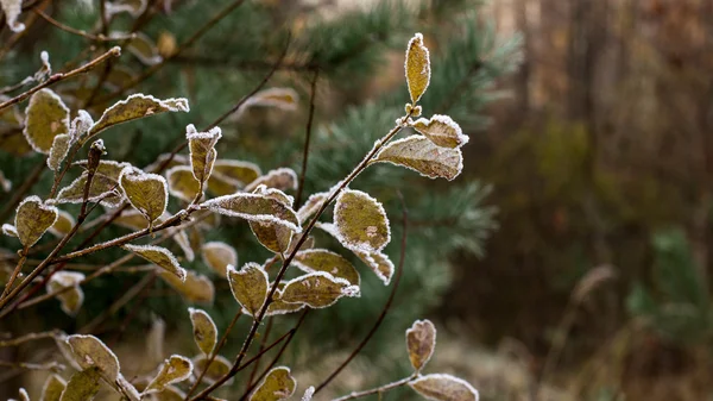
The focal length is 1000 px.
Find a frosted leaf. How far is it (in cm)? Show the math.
Location: (136, 111)
Opposite edges: (82, 138), (185, 99)
Size in the image = sqrt((185 - 82)^2 + (138 - 99)^2) = 110 px
Physical size ≈ 5.6 cm
Depth = focal length * physical size / size in the image = 1000 * 5.6 / 110 = 50.9 cm
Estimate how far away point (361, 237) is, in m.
0.502
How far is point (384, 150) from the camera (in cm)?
48.8
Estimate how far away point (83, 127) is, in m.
0.487
